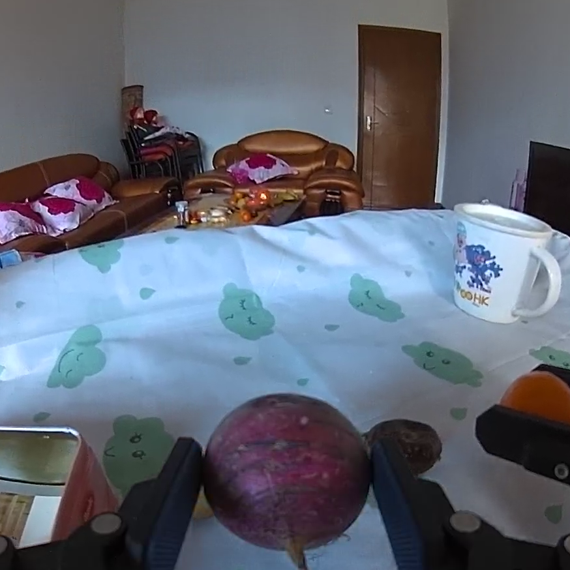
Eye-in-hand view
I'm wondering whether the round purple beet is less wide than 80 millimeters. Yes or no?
yes
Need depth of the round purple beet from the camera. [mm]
101
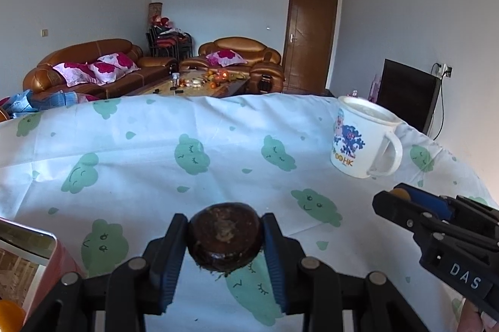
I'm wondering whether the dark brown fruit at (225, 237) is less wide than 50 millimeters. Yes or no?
yes
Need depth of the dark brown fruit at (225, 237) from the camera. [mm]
102
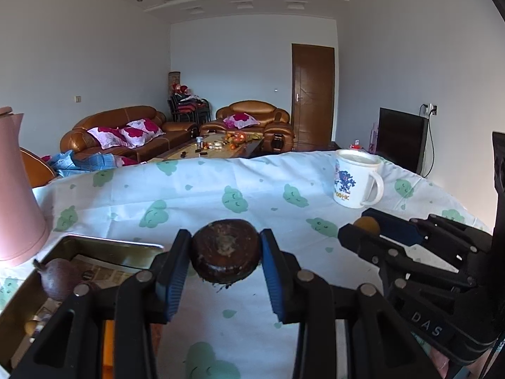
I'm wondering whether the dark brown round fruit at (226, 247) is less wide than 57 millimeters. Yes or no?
yes
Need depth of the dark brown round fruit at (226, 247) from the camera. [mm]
104
